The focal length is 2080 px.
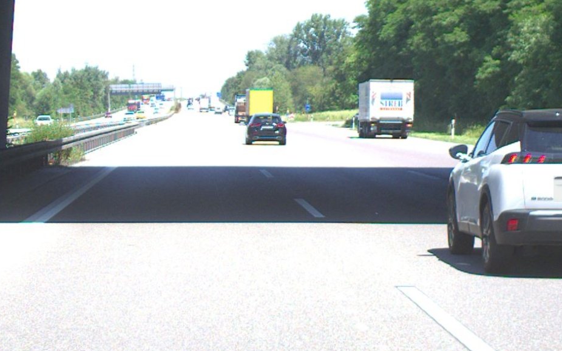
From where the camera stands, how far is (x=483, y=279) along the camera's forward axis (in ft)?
62.1

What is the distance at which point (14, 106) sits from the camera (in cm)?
4893

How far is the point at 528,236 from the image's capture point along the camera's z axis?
57.9ft

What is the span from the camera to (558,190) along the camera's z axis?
1745cm

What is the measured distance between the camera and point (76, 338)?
1384 centimetres

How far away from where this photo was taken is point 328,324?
1478 centimetres
